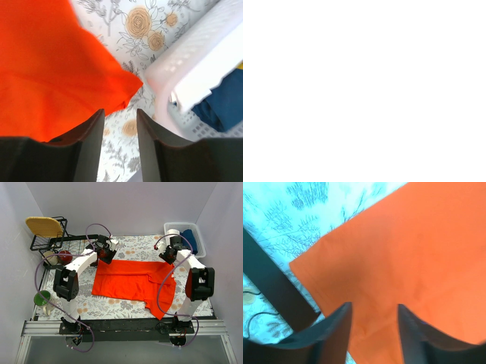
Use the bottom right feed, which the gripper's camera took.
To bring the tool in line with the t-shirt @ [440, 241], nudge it right.
